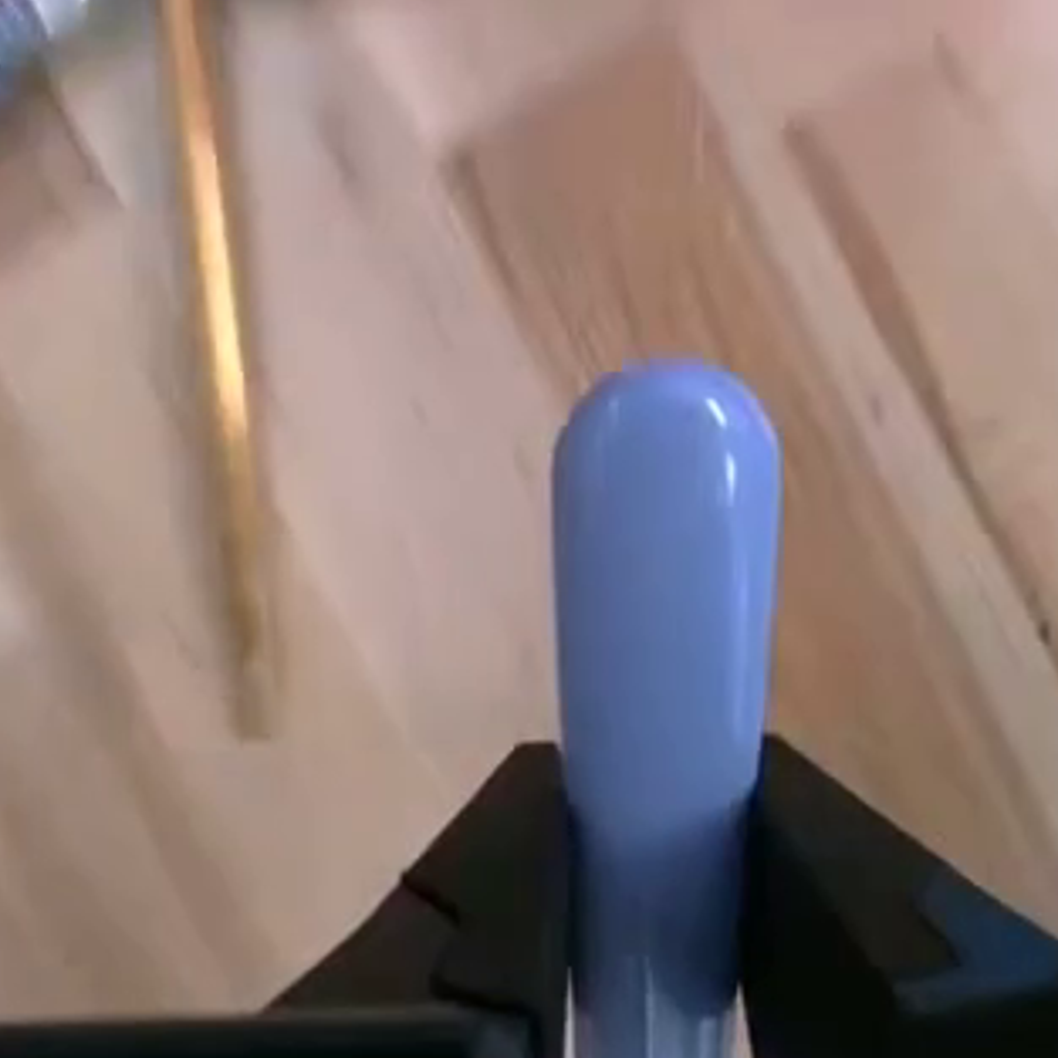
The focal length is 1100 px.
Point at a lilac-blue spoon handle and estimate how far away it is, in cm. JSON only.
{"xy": [667, 444], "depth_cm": 7.5}
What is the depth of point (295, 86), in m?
0.164
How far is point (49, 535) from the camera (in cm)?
17.4
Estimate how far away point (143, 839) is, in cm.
17.6
